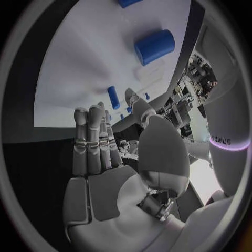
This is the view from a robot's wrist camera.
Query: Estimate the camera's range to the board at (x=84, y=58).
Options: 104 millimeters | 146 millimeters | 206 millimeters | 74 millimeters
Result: 74 millimeters
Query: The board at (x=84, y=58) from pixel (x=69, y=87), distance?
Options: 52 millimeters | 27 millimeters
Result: 52 millimeters
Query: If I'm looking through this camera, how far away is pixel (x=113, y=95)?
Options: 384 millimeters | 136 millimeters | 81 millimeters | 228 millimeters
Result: 136 millimeters
